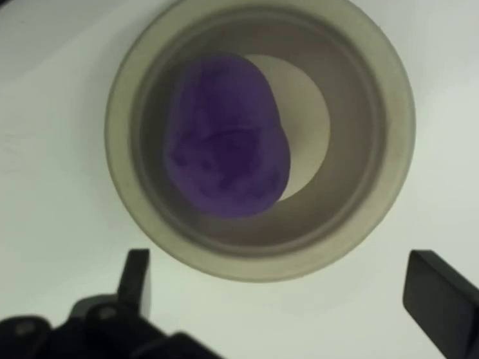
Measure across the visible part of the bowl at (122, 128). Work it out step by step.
Real size ≈ 15.6 cm
Edge pixels: (155, 244), (364, 13)
Apparent size = sqrt((364 - 155)^2 + (244 - 13)^2) = 312 px
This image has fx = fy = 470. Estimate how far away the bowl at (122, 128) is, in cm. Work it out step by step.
Depth = focal length * real size / apparent size = 470 * 15.6 / 312 = 23.5 cm
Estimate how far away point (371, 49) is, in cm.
22.6
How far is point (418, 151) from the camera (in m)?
0.271
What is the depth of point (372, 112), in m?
0.242
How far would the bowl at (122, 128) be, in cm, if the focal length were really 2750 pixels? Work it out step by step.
Depth = focal length * real size / apparent size = 2750 * 15.6 / 312 = 137.5 cm
